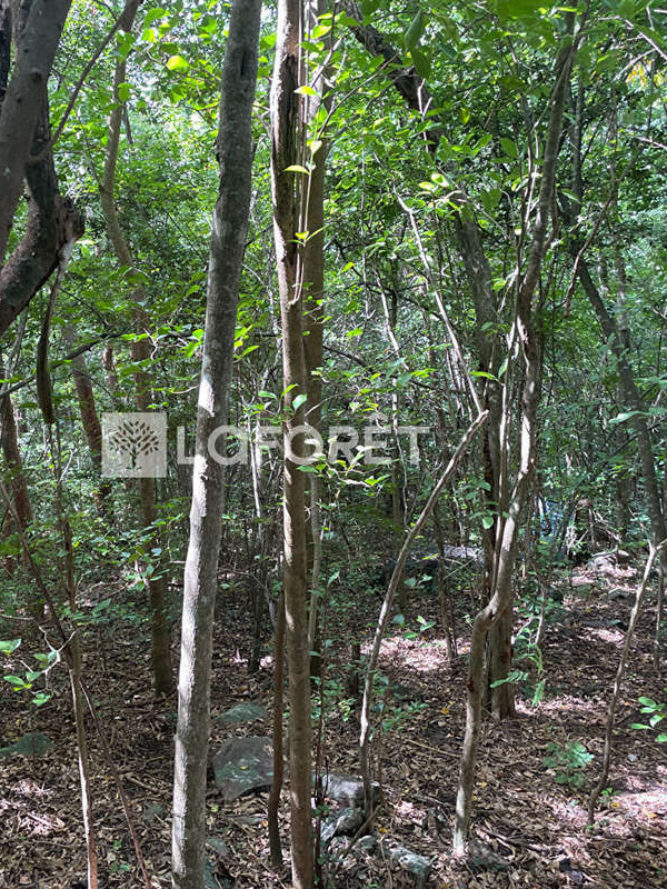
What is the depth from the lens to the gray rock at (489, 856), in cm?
322.9
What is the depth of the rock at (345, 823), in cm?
347.5
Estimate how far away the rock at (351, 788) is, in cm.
380.5
